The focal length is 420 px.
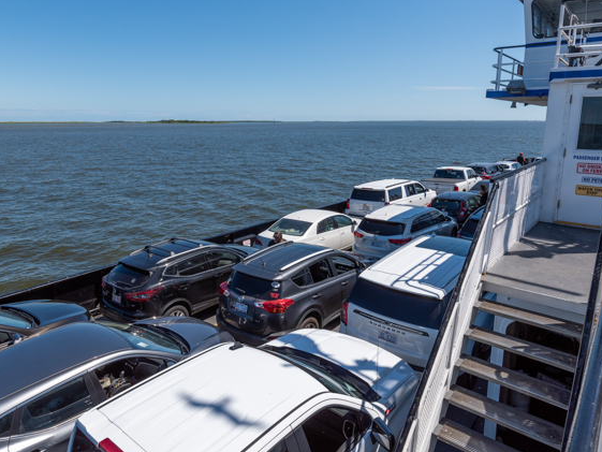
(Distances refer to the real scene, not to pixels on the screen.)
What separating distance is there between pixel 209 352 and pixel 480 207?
13.0 metres

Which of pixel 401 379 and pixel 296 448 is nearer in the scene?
pixel 296 448

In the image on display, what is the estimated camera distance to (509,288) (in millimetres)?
4967

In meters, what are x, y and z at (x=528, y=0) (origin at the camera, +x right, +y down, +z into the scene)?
(6.55, -6.55, 12.21)

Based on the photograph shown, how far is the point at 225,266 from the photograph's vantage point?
367 inches

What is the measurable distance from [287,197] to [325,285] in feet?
67.2

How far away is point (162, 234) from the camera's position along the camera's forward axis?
1898cm

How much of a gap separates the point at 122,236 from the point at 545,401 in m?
18.0

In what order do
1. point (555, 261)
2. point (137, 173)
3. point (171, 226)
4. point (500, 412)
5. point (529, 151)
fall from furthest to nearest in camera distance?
point (529, 151) → point (137, 173) → point (171, 226) → point (555, 261) → point (500, 412)

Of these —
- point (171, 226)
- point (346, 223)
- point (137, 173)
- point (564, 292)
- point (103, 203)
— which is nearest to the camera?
point (564, 292)

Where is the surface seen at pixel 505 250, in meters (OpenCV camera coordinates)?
(2.86, 0.32, 6.21)

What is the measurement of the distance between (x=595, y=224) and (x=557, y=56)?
2.86m

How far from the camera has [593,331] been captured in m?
2.72

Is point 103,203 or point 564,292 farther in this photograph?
point 103,203

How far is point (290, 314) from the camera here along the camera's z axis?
23.7 feet

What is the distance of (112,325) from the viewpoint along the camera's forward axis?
565 centimetres

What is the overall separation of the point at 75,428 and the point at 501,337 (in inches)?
160

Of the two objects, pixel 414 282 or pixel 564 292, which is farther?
pixel 414 282

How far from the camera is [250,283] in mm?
7342

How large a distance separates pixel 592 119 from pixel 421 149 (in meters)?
68.1

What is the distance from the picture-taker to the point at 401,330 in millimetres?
5681

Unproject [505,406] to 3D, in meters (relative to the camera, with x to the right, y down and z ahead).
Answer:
(1.85, 1.62, 4.14)

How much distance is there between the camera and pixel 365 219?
11072 mm
